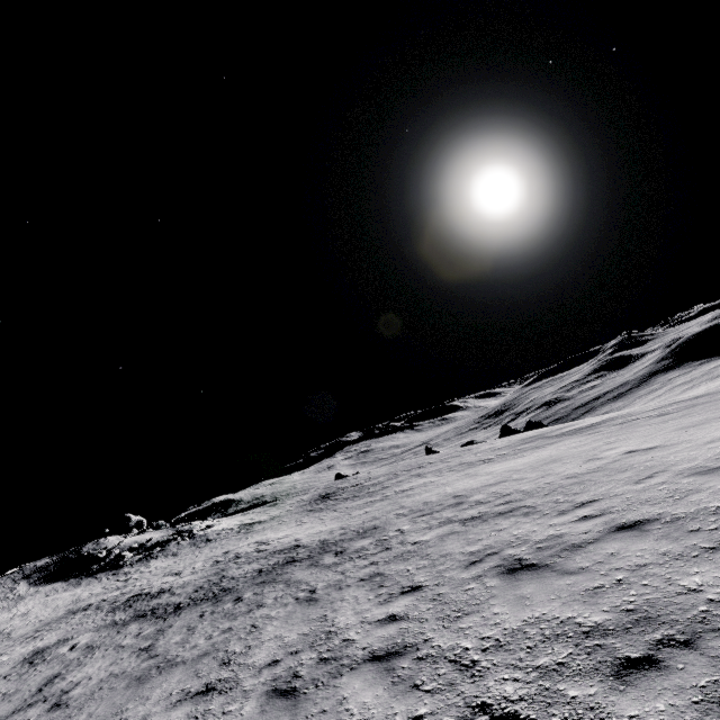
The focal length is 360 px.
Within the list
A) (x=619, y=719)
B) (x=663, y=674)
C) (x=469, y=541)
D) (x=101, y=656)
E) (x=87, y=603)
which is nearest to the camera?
(x=619, y=719)

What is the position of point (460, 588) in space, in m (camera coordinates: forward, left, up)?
(6.19, -1.73, -3.93)

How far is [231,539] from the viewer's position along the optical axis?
1326 inches

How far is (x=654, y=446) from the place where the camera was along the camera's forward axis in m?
10.3

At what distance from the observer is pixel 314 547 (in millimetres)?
16250

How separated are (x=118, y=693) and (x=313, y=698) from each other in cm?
659

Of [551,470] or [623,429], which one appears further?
[623,429]

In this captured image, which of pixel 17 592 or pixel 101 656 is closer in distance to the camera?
pixel 101 656

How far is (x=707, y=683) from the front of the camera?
272cm

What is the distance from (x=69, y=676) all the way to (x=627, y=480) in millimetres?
16671

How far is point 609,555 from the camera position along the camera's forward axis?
16.8ft

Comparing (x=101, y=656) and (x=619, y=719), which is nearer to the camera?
(x=619, y=719)

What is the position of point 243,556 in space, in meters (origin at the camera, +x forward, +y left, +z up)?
(21.78, 7.04, -11.88)

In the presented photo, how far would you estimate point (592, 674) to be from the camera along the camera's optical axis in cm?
327

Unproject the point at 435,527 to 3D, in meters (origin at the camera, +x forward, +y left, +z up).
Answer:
(11.20, -2.36, -5.20)

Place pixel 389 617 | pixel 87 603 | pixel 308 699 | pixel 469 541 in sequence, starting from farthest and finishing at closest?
pixel 87 603 > pixel 469 541 > pixel 389 617 > pixel 308 699

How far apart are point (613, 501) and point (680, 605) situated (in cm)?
398

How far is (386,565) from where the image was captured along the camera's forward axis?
9.38 m

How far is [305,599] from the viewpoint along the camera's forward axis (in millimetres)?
9414

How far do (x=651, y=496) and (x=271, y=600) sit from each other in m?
10.0

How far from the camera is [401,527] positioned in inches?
521

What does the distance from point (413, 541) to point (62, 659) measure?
13941 millimetres

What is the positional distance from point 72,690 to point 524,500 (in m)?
13.4
